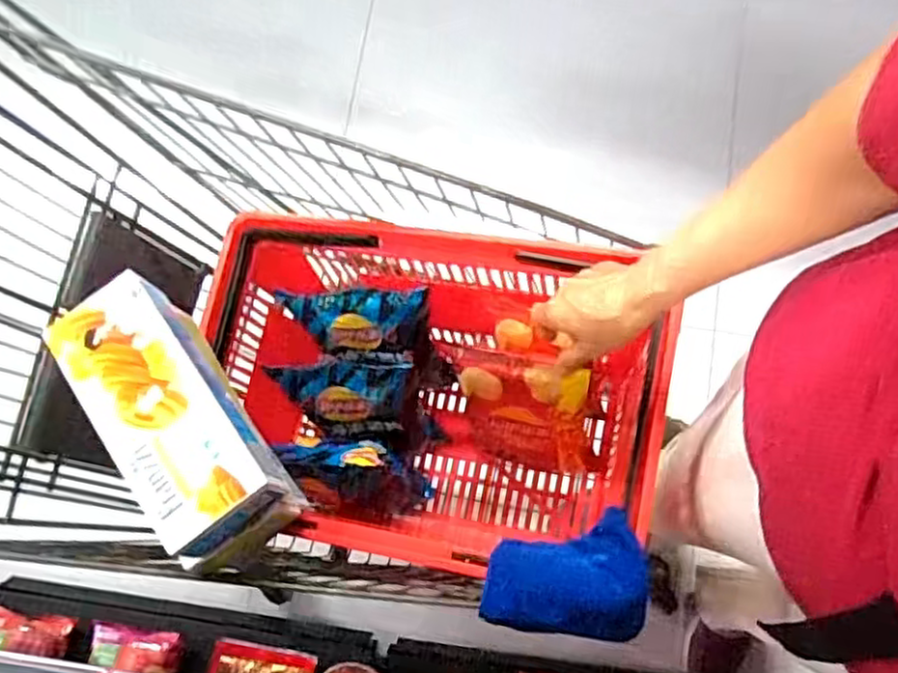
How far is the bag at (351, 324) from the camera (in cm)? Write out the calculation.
Edges: (279, 308), (429, 308)
Real size ≈ 17.1 cm
Apparent size = 429 - 279 = 150 px
Focal length ≈ 720 px
Distance from the camera = focal length × real size / apparent size = 720 × 17.1 / 150 = 82.1 cm
